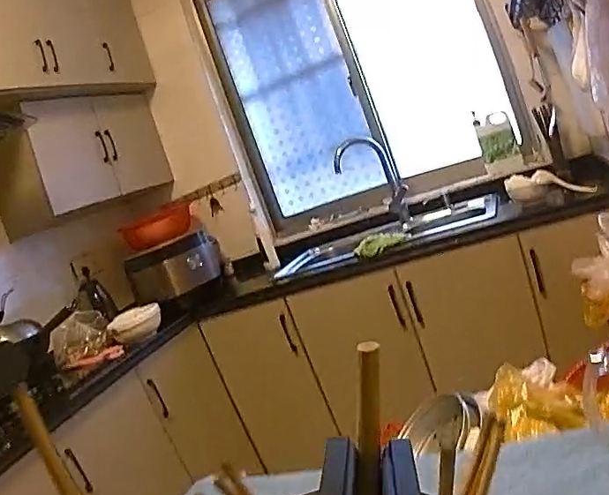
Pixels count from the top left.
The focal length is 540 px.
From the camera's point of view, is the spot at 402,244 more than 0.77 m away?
yes
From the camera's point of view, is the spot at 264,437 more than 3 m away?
no
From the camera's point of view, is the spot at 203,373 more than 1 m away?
yes
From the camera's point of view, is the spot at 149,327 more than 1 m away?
yes
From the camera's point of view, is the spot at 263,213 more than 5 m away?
no
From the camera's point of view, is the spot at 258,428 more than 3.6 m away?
no
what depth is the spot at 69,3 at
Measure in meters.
1.9
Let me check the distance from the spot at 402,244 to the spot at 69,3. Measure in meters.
1.6
